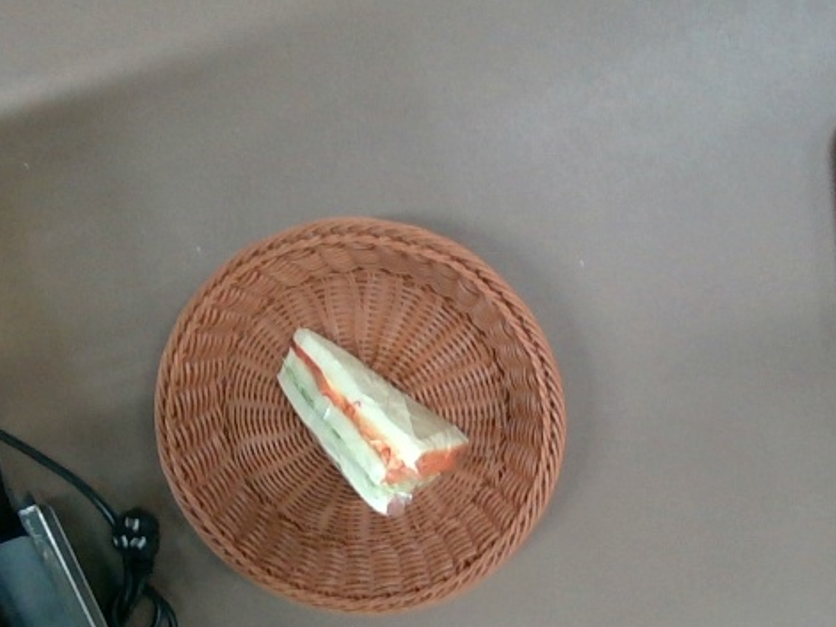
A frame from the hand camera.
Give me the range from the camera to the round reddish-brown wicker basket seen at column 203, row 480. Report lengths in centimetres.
Around 50.7 cm
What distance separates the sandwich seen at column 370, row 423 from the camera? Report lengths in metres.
Around 0.448 m
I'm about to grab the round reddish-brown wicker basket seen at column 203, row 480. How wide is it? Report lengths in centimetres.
Around 29.0 cm
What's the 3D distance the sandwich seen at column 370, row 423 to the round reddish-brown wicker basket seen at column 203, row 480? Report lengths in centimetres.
Around 14.8 cm
